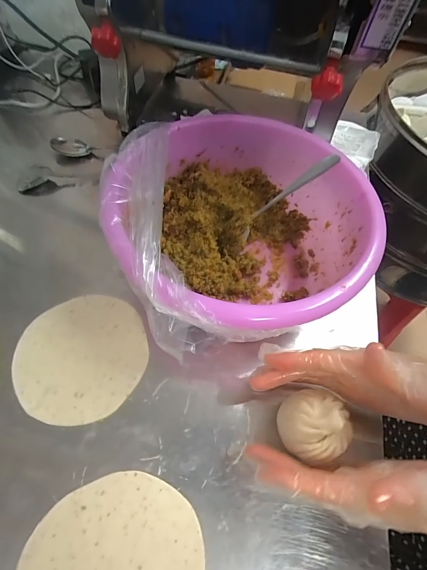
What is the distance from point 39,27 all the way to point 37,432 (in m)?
0.71

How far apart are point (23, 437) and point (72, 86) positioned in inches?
25.42

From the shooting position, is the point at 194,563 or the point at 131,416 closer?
the point at 194,563

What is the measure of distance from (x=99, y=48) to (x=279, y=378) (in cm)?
43.1

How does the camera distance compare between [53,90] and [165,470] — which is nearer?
[165,470]

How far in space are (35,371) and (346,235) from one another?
1.153ft

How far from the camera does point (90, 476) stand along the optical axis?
26.2 centimetres

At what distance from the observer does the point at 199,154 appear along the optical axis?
15.30 inches

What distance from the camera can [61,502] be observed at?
0.817ft

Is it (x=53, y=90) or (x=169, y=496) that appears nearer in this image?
(x=169, y=496)

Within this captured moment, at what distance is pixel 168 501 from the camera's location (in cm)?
25.4

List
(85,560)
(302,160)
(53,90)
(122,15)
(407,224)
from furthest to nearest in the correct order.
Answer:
(407,224), (53,90), (122,15), (302,160), (85,560)

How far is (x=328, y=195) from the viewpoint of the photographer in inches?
14.24

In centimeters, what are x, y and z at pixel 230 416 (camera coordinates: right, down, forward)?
(1.6, 12.6, 29.4)

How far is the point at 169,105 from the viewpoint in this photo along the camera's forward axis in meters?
0.57

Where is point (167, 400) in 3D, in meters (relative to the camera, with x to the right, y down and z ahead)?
(-0.044, 0.112, 0.298)

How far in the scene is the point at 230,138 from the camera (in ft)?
1.24

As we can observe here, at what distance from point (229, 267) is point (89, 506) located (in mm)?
253

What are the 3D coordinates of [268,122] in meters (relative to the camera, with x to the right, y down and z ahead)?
(0.065, -0.190, 0.360)

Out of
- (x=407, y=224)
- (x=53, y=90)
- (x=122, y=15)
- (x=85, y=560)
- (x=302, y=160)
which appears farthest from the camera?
(x=407, y=224)

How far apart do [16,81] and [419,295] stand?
0.98 m

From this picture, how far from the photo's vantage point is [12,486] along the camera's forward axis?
0.846ft

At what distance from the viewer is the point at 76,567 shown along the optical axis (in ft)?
0.75
